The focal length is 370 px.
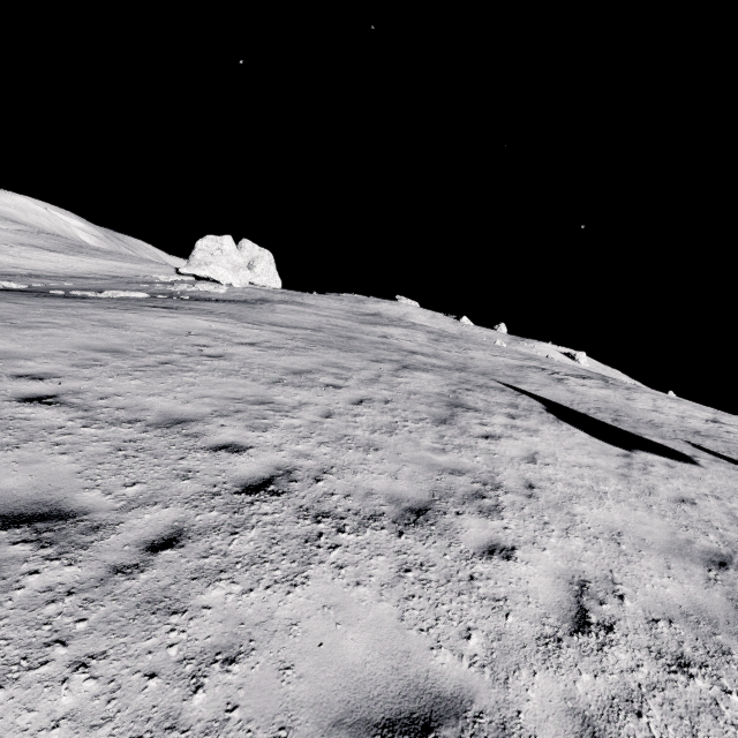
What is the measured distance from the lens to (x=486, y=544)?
4918 millimetres

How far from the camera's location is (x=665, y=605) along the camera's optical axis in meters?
4.58

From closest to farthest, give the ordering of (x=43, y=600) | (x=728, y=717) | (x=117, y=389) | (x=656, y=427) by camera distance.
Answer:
1. (x=43, y=600)
2. (x=728, y=717)
3. (x=117, y=389)
4. (x=656, y=427)

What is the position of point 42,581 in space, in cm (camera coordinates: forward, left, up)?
(313, 277, -180)

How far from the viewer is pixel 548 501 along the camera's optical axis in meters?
6.42

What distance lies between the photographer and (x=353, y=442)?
6.88 metres

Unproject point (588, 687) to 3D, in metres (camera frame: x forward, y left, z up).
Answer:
(3.33, -1.98, -2.88)

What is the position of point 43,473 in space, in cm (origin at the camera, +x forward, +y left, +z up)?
(436, 385, -123)

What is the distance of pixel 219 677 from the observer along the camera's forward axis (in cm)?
275

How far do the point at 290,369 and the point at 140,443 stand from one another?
5130 mm

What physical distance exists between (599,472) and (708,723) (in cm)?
547

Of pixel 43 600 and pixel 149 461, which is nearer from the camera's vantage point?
pixel 43 600

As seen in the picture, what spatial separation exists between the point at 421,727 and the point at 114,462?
14.7ft

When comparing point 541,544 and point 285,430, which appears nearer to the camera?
point 541,544

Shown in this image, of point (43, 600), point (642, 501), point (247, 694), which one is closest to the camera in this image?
point (247, 694)

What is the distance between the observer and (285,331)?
49.3 feet

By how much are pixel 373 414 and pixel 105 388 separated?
17.3 ft

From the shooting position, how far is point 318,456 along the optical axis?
20.1 feet

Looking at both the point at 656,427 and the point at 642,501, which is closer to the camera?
the point at 642,501

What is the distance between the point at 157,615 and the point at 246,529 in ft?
3.99

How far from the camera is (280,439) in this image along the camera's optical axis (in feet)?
20.9

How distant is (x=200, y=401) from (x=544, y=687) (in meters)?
6.50

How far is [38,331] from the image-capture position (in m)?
8.88
